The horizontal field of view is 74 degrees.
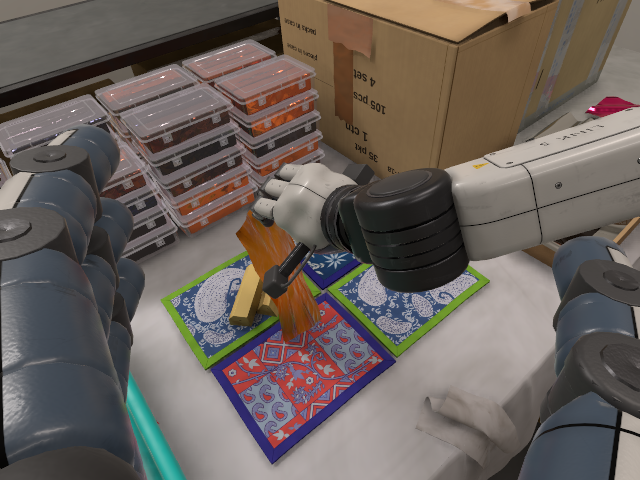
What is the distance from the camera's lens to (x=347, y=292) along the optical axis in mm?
661

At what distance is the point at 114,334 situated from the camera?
118 millimetres

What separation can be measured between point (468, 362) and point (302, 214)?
0.342 m

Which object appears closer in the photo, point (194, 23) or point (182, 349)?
point (182, 349)

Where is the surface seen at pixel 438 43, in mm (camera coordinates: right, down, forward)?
(166, -275, 597)

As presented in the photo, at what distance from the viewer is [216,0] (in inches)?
40.04

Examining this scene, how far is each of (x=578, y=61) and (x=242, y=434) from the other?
1.010m

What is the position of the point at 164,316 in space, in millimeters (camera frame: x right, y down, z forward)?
(-238, 117, 653)

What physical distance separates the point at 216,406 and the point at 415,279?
37.9cm

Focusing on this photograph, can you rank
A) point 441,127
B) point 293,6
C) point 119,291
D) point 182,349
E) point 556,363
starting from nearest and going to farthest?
point 556,363 < point 119,291 < point 182,349 < point 441,127 < point 293,6

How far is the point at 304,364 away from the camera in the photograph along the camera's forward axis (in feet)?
1.909

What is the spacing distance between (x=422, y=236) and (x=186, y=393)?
0.430 meters

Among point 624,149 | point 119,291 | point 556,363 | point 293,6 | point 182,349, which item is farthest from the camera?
point 293,6

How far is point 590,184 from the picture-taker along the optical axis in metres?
0.265

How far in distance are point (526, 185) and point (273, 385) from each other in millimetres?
419

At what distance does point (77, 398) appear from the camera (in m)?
0.047

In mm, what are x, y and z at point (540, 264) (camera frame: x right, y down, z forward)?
(354, 39, 685)

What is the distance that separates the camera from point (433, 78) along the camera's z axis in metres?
0.633

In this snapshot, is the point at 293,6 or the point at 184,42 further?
the point at 184,42

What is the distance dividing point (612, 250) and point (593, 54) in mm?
1096

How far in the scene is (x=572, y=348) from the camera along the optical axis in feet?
0.290

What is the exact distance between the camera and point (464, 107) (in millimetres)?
674
